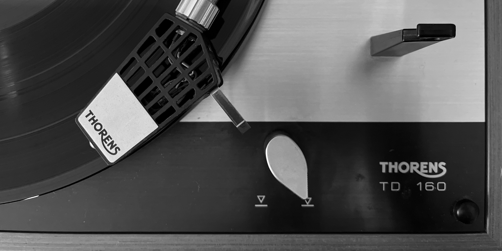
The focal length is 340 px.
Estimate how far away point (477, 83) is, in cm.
16.6
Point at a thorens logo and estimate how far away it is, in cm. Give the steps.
Pixel: (416, 168)
Opposite edges: (380, 164), (446, 169)
Apparent size = sqrt((446 - 380)^2 + (169 - 164)^2) = 66 px
Real size: about 3.2 cm
Distance = focal length * real size / apparent size = 340 * 3.2 / 66 = 16.5 cm
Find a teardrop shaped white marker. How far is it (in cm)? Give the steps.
Pixel: (287, 164)
Opposite edges: (273, 136), (305, 198)
Apparent size = sqrt((305 - 273)^2 + (198 - 136)^2) = 70 px
Real size: about 3.1 cm
Distance = focal length * real size / apparent size = 340 * 3.1 / 70 = 15.1 cm
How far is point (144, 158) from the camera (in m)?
0.171
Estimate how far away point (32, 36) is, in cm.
16.3
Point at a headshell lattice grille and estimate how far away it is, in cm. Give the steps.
Pixel: (171, 70)
Opposite edges: (154, 120), (186, 23)
Apparent size = sqrt((186 - 154)^2 + (120 - 23)^2) = 102 px
Real size: about 4.2 cm
Distance = focal length * real size / apparent size = 340 * 4.2 / 102 = 14.0 cm
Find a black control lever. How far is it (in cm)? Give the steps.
Pixel: (410, 39)
Opposite edges: (370, 48), (454, 28)
Apparent size = sqrt((454 - 370)^2 + (48 - 28)^2) = 86 px
Real size: about 3.5 cm
Distance = focal length * real size / apparent size = 340 * 3.5 / 86 = 13.8 cm
